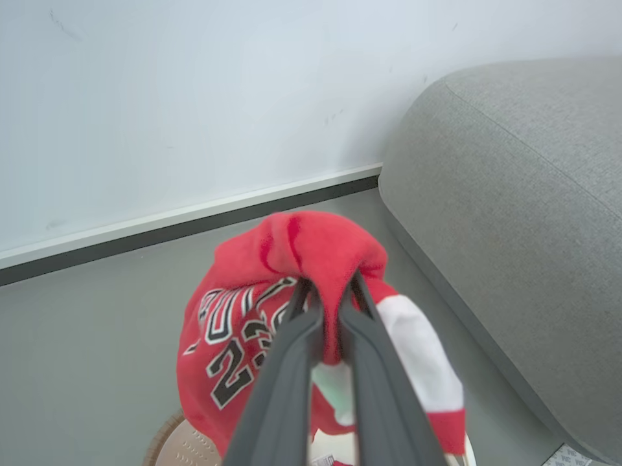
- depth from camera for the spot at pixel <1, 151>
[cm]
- About 40.8 cm from the camera.
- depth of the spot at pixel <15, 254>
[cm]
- I'd say 50.6 cm.
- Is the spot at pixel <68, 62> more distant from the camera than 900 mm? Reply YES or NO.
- NO
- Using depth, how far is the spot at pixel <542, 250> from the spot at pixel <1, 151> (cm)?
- About 67.8 cm, straight-line.
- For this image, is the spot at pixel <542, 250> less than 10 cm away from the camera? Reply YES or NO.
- NO
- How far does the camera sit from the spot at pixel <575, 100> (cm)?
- About 38.7 cm.
